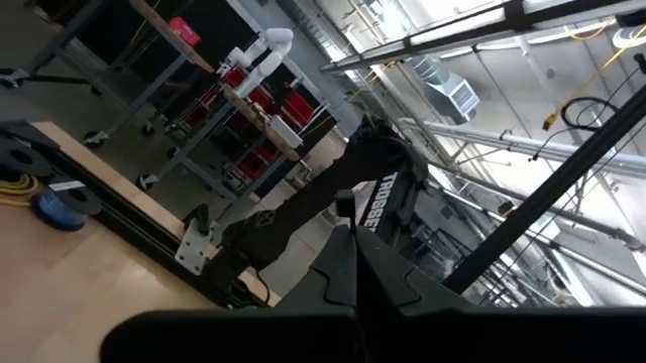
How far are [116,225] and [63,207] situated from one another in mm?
86

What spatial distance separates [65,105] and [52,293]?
2.646 meters

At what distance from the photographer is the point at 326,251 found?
85 mm

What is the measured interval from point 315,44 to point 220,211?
2919 mm

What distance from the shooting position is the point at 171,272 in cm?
51.2

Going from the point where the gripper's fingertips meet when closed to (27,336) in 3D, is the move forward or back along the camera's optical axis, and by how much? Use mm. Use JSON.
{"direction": "forward", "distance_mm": 172}

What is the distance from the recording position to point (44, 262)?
0.349m

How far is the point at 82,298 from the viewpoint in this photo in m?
0.350

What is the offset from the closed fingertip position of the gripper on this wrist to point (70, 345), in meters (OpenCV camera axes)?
(-0.249, 0.132, 0.193)

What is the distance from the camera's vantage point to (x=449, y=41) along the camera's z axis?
228.9cm

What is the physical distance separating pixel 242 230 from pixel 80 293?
0.229 meters

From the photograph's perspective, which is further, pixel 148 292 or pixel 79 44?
pixel 79 44

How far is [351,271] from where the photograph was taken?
0.241 feet

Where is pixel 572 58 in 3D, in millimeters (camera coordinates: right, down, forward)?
(1921, -974, 2506)

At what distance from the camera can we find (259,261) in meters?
0.539

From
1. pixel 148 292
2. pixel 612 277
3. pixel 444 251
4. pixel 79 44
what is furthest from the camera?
pixel 444 251

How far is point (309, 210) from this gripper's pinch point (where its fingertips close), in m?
0.401

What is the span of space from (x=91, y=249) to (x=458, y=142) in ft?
15.642

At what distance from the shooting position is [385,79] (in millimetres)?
4579

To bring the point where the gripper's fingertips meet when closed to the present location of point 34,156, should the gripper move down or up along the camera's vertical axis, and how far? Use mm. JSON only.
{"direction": "up", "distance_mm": 55}

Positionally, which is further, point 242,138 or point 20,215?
point 242,138

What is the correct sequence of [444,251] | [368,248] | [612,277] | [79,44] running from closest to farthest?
[368,248] < [79,44] < [612,277] < [444,251]

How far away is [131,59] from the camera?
10.080 ft

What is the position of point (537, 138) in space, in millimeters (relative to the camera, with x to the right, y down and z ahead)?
(2248, -486, 3431)

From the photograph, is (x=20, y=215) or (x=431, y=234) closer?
(x=20, y=215)

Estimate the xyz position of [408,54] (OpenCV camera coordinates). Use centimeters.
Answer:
(76.7, -119.5, 300.2)

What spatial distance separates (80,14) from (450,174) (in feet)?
14.655
